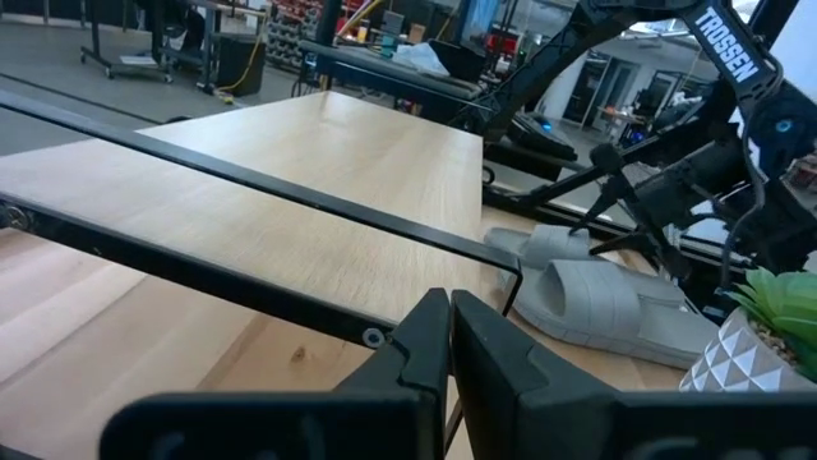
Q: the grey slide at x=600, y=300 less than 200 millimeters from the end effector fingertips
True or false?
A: False
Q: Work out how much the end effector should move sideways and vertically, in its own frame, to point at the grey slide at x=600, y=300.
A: Right by 186 millimeters; down by 157 millimeters
